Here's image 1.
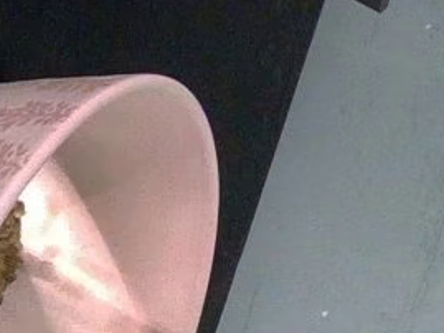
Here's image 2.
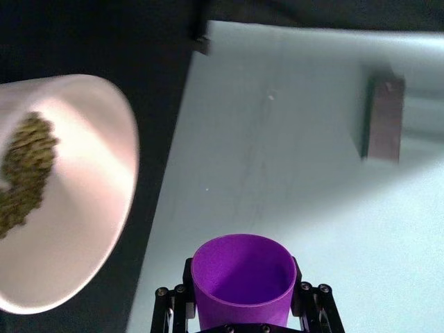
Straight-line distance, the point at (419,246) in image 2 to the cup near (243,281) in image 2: eight hundred four millimetres.
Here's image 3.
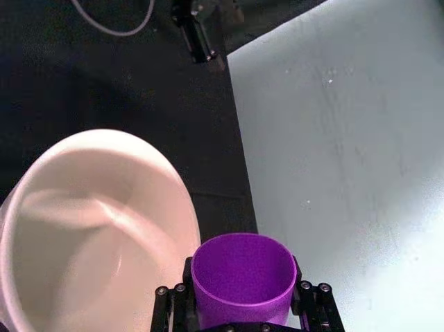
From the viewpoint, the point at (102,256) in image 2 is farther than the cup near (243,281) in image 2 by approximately thirty-six millimetres.
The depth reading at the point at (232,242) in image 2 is one hundred sixty-two millimetres.
